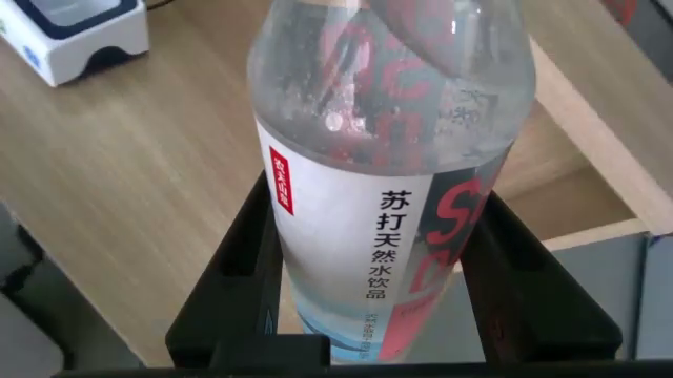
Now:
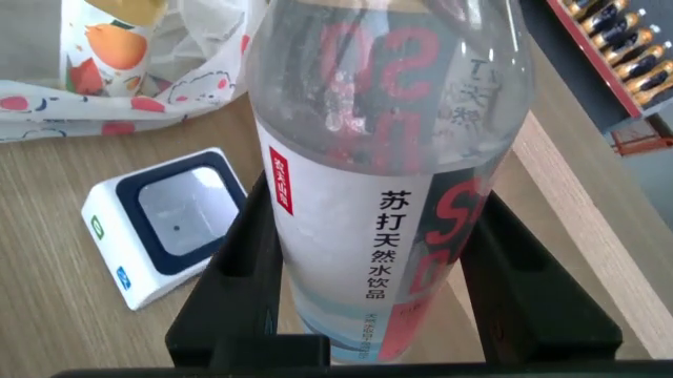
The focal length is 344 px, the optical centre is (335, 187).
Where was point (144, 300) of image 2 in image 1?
[60, 79]
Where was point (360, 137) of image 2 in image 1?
moved
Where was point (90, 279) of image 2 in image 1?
[15, 72]
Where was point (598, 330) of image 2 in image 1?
on the gripper
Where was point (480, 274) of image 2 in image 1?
on the gripper
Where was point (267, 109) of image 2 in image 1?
on the gripper
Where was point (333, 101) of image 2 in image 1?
moved
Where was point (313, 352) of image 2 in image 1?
on the gripper
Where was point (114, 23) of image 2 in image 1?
out of view
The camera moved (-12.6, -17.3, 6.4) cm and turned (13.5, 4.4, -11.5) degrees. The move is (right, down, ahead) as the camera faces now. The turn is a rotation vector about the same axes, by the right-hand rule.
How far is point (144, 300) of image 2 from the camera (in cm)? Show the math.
Match in image 1: (60, 79)
Lens distortion: small
Without the rotation = (60, 79) rotated by (-13.5, -4.4, 11.5) degrees = (53, 105)
Parallax in y = 105 − 300 = -195 px
Pixels from centre = 105 − 187 = -82 px
Depth = (focal length × move down − pixels from centre × move ahead) / parallax = (344 × (-17.3) − (-82) × 6.4) / (-195) = (-5951.2 − (-524.8)) / (-195) = -5426.4 / (-195) = 27.8 cm
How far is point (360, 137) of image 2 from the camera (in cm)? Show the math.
Match in image 1: it moved, so can't triangulate
Depth ≈ 6.0 cm
